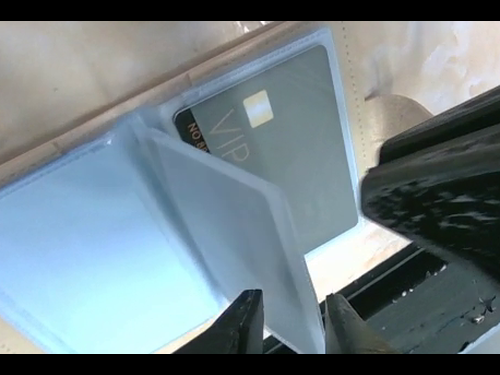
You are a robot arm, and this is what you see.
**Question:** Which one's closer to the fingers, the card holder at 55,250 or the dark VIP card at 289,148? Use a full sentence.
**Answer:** Of the card holder at 55,250 and the dark VIP card at 289,148, the manipulator's fingertips sit nearer to the dark VIP card.

